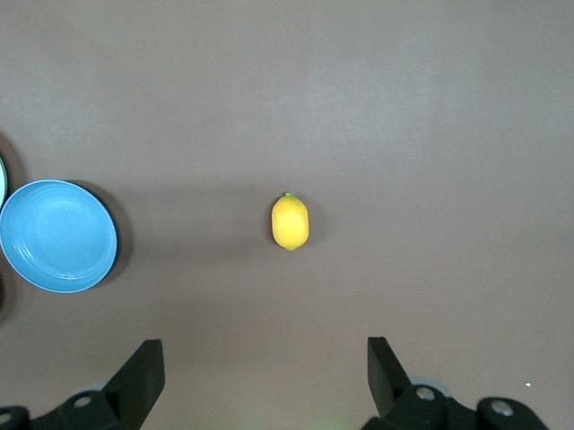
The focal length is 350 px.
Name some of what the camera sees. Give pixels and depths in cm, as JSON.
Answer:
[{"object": "table", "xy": [265, 348], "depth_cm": 64.8}]

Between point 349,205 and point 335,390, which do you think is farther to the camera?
point 335,390

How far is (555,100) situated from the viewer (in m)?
0.553

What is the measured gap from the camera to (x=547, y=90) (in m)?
0.550

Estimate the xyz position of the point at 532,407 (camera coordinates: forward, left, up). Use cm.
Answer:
(67.0, -47.3, -37.2)

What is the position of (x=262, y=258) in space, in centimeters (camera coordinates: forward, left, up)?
(61.3, 4.7, -7.4)

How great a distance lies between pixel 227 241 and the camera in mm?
607

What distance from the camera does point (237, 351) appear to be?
65.0 cm

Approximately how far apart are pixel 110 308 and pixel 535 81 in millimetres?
822

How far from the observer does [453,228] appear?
59.8 cm

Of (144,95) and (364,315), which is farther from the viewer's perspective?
(364,315)

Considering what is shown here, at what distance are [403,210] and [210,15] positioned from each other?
442mm

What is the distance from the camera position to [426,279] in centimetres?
61.7

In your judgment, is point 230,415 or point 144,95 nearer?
point 144,95

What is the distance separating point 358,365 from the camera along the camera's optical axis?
2.146 ft

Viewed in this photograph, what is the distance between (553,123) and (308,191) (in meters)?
0.415

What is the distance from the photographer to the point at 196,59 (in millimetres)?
546

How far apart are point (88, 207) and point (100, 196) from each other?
0.027 m
